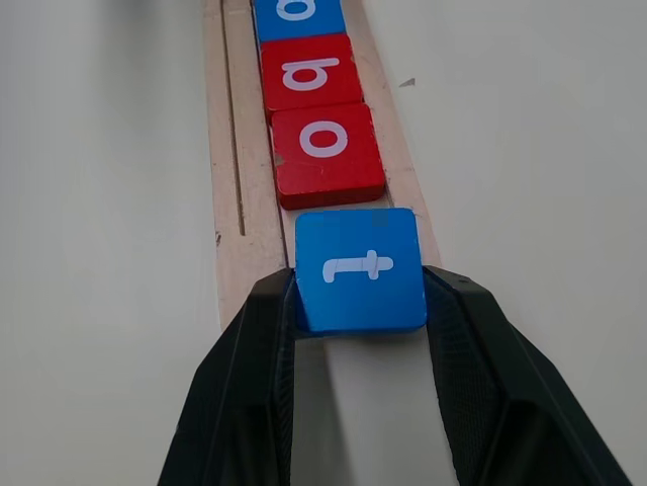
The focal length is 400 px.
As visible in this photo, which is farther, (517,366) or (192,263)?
(192,263)

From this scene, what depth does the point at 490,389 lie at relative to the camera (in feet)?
0.202

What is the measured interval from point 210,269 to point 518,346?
0.083m

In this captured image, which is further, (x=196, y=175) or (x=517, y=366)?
(x=196, y=175)

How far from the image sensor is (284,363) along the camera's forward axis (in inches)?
2.72

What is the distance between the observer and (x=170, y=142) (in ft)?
0.444

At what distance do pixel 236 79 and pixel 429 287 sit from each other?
3.85 inches

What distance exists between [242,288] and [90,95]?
99mm

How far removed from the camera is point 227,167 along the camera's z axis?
0.125 metres

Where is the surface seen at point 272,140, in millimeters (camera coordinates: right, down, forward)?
(-14, -30, 120)

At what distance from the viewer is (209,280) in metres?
0.115

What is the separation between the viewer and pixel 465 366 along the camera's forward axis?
2.77 inches

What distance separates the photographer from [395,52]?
0.151 m

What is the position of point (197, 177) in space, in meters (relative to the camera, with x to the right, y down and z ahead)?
(-0.039, -0.021, 0.129)

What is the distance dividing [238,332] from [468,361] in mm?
40

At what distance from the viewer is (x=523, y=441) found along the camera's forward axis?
0.061 m

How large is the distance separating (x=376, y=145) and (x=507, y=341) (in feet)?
0.231

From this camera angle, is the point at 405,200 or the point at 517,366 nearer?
the point at 517,366

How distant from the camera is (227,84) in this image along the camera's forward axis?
13.9cm

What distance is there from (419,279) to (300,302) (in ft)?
0.091

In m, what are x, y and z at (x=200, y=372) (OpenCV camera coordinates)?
(-0.019, 0.021, 0.065)
